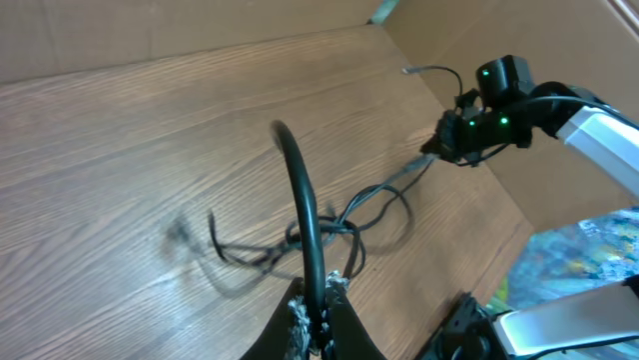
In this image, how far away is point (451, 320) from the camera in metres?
0.652

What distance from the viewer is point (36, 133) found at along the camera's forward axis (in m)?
0.480

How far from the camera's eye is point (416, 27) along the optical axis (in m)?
0.986

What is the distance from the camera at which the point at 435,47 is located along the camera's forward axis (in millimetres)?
966

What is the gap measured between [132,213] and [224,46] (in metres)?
0.419

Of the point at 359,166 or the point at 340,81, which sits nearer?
the point at 359,166

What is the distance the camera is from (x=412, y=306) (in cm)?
65.2

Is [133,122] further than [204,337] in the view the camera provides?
Yes

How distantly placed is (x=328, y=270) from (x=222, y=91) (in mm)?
415

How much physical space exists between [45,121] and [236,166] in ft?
0.968

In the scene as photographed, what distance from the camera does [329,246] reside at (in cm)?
62.5

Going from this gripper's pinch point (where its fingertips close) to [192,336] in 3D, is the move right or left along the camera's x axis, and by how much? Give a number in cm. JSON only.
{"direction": "left", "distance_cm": 18.3}

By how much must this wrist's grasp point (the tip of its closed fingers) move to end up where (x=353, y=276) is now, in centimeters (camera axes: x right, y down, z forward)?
(6.5, 15.0, 52.5)

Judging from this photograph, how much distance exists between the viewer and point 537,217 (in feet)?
3.121

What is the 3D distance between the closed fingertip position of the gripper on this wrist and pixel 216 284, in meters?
0.458

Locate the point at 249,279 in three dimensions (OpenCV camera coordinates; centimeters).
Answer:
(-11.7, 16.2, 53.0)

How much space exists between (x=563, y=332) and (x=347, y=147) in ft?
1.652

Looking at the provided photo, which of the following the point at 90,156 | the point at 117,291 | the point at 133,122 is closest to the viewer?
the point at 117,291

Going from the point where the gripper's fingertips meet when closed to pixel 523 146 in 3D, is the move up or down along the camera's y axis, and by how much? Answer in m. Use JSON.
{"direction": "up", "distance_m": 0.086}

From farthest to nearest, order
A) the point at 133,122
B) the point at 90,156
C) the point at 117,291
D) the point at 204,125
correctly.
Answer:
1. the point at 204,125
2. the point at 133,122
3. the point at 90,156
4. the point at 117,291

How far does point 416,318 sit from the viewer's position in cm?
64.4

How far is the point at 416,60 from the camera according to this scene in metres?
1.026

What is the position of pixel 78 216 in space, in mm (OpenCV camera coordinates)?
(-346, 52, 460)

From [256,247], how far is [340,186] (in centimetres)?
23.2

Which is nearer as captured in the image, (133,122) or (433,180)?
(133,122)

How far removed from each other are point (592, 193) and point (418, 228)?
490 mm

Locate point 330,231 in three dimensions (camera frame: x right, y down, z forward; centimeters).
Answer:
(2.0, 10.0, 63.5)
